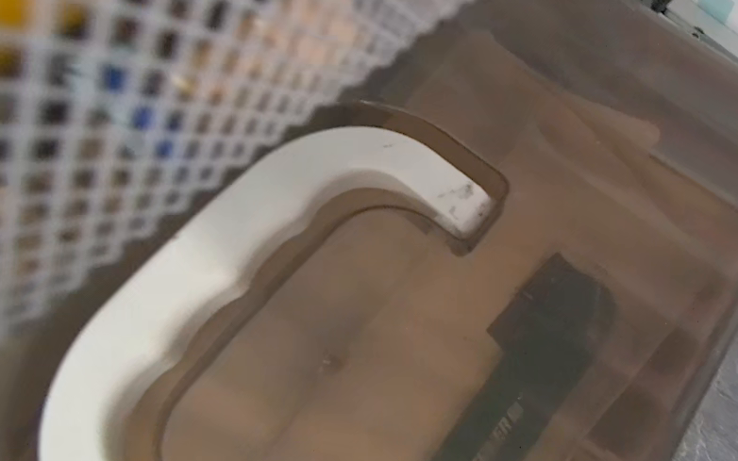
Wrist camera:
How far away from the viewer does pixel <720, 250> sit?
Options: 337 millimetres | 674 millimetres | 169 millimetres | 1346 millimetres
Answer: 169 millimetres
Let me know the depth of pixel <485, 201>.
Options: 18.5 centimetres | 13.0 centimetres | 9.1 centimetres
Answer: 18.5 centimetres
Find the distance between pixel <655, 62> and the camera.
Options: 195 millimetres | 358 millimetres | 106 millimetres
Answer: 195 millimetres
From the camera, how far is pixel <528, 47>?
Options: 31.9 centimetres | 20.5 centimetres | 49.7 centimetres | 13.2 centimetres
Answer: 20.5 centimetres
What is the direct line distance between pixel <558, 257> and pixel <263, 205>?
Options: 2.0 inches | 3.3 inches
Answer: 3.3 inches
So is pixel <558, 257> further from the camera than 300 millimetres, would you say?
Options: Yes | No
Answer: No
